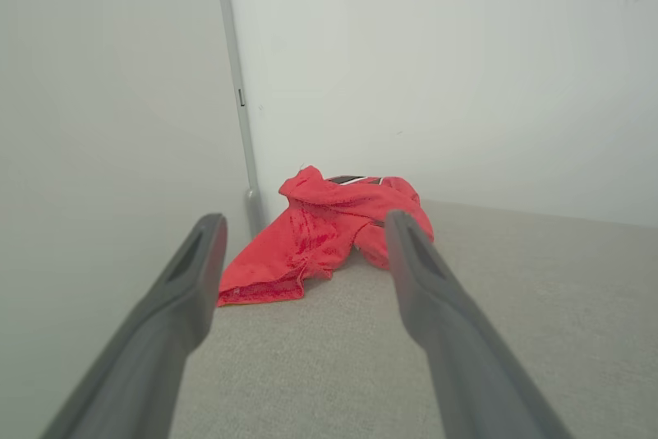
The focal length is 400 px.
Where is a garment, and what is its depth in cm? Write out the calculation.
Location: (324, 234)
Edge pixels: (236, 255), (417, 193)
Size in the image = √((417 - 236)² + (255 - 193)²) = 191 px
Actual size ≈ 20.3 cm
Distance from the camera = focal length × actual size / size in the image = 400 × 20.3 / 191 = 42.5 cm
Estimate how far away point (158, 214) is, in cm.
66.4
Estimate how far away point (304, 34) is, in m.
0.727
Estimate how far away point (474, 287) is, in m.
0.357
